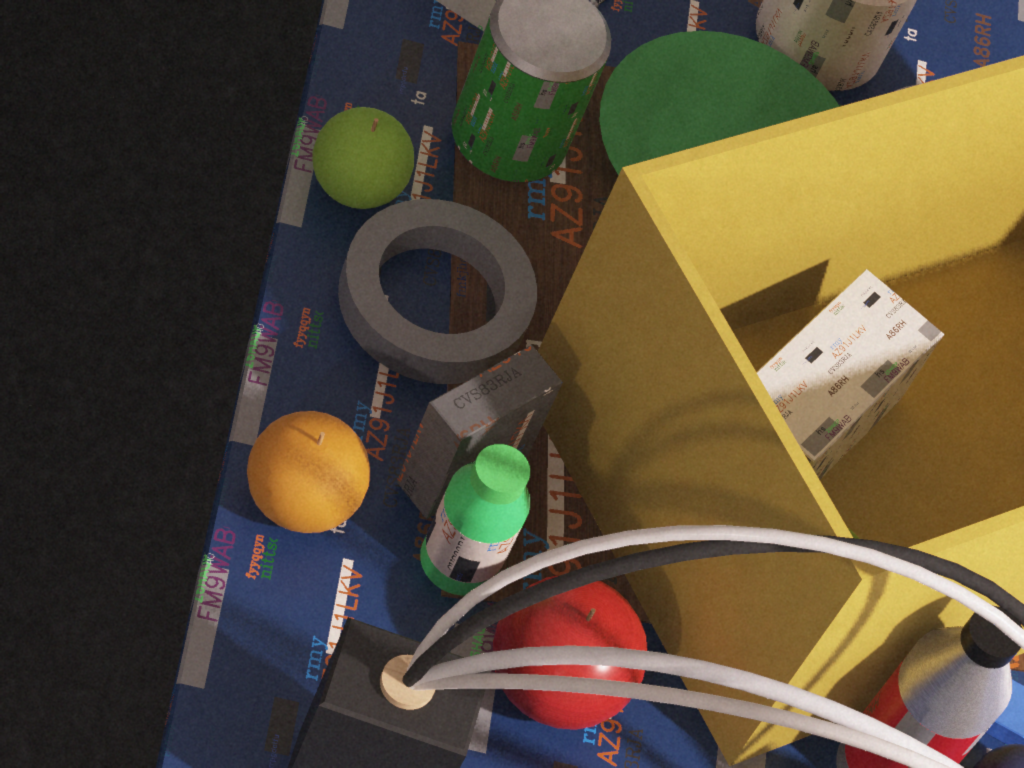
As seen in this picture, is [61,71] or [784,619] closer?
[784,619]

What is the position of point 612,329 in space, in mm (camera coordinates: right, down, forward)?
(55, -30, 1637)

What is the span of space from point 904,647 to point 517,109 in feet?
1.316

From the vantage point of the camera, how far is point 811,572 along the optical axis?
4.979 feet

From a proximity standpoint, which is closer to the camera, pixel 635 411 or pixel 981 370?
pixel 635 411

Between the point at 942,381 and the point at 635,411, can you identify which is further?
the point at 942,381

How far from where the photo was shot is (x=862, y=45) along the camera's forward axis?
1.894 m

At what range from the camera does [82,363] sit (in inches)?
106.92

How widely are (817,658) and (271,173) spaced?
4.665 ft

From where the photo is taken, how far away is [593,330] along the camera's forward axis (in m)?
1.657

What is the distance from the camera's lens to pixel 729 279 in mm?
1745

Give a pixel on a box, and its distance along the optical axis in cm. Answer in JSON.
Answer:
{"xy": [478, 423], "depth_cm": 162.8}

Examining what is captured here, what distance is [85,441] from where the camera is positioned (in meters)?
2.674

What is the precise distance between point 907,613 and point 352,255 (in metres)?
0.402

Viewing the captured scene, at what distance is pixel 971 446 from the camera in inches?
71.21

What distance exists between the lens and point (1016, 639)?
1.352m

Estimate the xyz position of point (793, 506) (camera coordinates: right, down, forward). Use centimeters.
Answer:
(14.2, 6.2, 151.6)

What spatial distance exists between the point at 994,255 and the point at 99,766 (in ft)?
3.228
